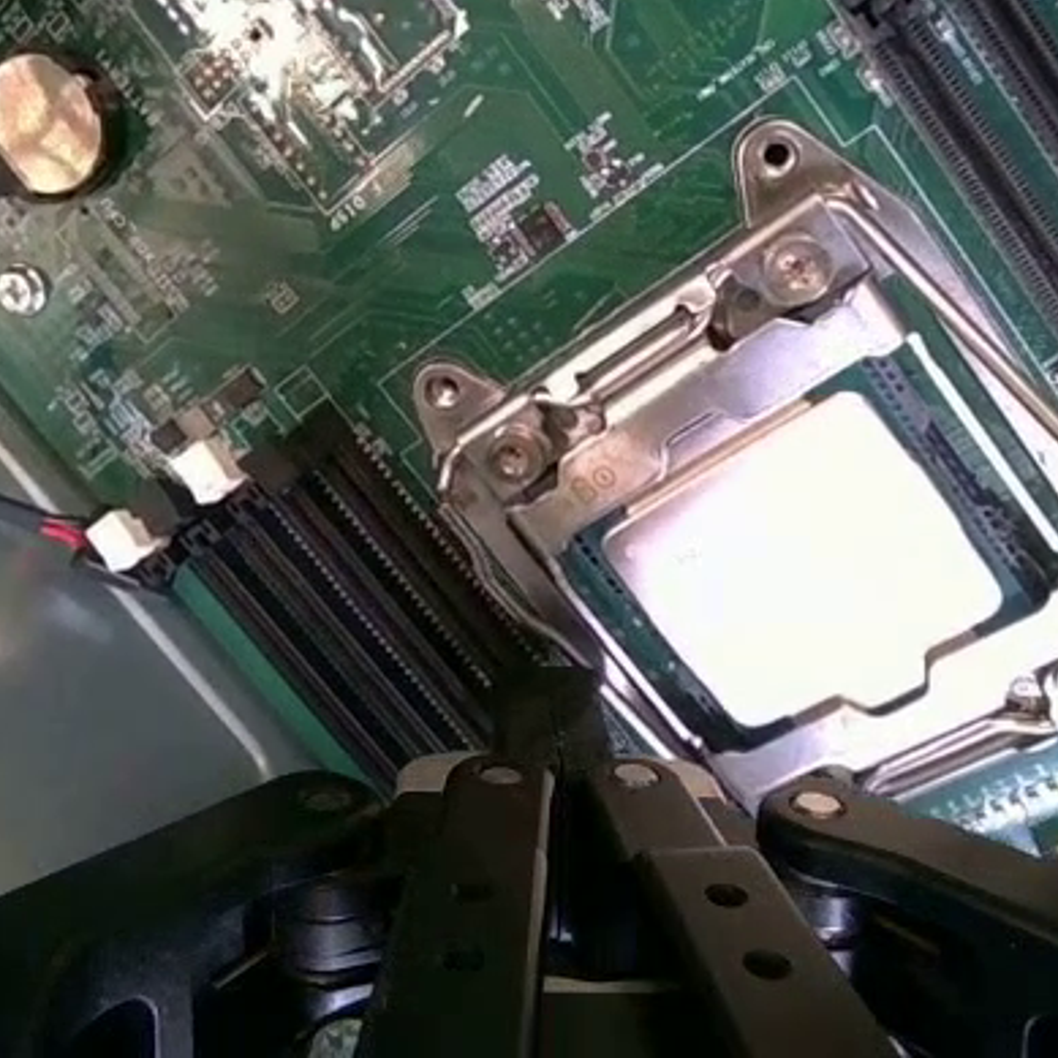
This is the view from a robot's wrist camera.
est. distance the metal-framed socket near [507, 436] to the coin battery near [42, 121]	8.1 cm
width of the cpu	4.2 cm
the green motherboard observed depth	15.8 cm
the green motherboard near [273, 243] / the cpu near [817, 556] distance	8.9 cm
